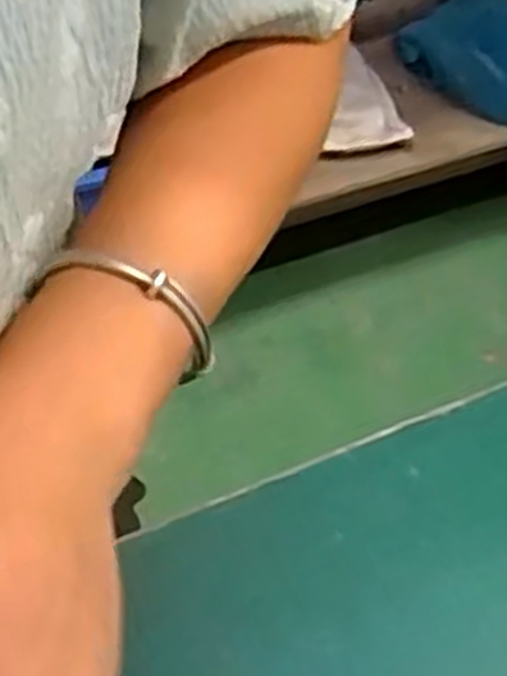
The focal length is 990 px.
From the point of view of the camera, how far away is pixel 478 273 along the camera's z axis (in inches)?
53.54

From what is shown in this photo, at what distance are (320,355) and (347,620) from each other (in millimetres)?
983

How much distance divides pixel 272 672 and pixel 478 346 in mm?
1042

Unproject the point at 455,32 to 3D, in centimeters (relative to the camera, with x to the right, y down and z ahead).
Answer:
(24.7, -37.8, 127.8)

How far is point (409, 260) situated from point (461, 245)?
3.03 inches

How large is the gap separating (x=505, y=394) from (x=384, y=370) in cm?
91.0

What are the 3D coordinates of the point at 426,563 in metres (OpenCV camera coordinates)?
(0.050, 0.067, 0.297)

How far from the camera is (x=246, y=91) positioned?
334 millimetres

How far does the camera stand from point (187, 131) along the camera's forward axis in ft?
1.069

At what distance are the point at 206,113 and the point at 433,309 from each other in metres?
1.016

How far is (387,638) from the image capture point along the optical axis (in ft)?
0.924

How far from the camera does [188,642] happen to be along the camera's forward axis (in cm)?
26.3

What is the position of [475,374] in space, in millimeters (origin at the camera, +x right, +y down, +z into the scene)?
(266, 45, 1236)

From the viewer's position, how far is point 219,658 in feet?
0.863

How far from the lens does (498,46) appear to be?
1.247 metres

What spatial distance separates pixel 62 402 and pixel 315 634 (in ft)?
0.315

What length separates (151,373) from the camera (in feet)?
0.940

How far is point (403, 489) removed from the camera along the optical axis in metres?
0.308
